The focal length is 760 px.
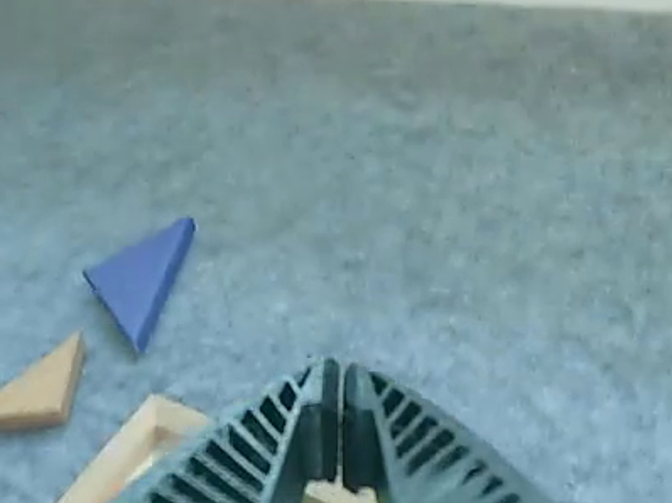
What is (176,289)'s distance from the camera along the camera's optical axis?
30.5 centimetres

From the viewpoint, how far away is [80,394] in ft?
0.898

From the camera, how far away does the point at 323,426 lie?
115 mm

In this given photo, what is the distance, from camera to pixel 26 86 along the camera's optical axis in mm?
444

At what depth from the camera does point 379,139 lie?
362mm

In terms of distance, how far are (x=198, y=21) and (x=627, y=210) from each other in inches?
11.81

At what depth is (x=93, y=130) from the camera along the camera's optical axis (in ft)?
1.311

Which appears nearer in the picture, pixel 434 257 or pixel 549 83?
pixel 434 257

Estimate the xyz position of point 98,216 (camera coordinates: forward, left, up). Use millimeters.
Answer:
(346, 105, 15)

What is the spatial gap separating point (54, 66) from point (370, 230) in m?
0.249

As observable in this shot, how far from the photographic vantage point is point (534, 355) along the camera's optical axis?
25.6 centimetres

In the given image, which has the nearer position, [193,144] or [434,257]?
[434,257]

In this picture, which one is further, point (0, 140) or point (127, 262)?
point (0, 140)

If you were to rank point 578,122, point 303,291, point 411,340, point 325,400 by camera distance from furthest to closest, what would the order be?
point 578,122 > point 303,291 > point 411,340 > point 325,400

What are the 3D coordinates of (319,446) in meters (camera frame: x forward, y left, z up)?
(0.114, 0.002, -0.029)

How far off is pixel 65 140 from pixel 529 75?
239 mm

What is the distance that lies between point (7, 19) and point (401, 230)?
34.8 cm

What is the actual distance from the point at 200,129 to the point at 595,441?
248mm

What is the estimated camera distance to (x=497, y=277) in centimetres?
28.5

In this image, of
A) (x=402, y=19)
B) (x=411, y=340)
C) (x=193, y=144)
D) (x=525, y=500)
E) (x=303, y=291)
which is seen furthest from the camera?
(x=402, y=19)

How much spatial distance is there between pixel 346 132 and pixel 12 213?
0.157 m

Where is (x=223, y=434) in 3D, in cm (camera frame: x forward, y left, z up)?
(10.6, 1.5, -2.5)

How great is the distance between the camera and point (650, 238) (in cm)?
28.9
